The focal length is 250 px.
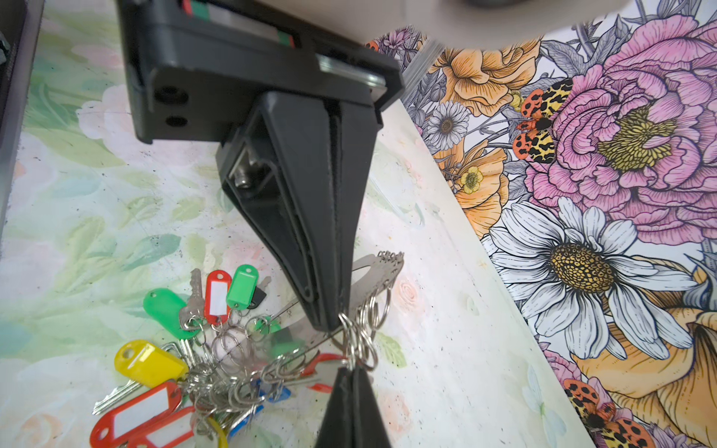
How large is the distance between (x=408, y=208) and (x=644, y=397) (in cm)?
51.3

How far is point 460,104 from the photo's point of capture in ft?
2.23

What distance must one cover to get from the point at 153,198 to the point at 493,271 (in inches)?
24.49

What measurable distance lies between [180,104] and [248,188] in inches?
1.79

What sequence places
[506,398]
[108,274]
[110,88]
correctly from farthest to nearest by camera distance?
[506,398] → [110,88] → [108,274]

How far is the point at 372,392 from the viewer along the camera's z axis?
0.07 m

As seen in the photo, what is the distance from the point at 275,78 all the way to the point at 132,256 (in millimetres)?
221

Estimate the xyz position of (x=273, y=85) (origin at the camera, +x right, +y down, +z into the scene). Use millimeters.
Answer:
(-22, -41, 72)

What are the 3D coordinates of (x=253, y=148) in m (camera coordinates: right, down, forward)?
(-0.032, -0.027, 0.083)

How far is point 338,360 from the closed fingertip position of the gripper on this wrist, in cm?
1.9

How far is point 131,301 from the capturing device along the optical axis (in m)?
0.20

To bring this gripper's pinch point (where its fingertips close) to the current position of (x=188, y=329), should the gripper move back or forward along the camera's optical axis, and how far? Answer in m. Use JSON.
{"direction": "forward", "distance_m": 0.111}

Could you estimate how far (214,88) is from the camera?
6.8 centimetres

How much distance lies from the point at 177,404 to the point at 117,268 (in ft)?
0.38

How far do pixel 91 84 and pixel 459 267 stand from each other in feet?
1.89

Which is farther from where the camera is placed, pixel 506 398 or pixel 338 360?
pixel 506 398

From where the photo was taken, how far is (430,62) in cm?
73.5

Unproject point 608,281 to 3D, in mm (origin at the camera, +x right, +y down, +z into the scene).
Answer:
(482, 77, 471)

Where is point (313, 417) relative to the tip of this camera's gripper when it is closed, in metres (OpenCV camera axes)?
(-0.034, 0.103, 0.134)

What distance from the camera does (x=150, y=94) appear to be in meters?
0.06

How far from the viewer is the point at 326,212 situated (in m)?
0.09

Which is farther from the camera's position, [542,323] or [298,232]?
[542,323]

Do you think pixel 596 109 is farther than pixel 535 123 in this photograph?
No

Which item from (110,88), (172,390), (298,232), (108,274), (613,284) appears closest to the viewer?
(298,232)

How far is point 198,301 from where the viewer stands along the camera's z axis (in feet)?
0.72

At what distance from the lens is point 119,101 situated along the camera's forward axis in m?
0.27

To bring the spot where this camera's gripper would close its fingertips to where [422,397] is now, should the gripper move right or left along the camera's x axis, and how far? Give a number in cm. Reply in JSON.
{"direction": "right", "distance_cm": 8.8}
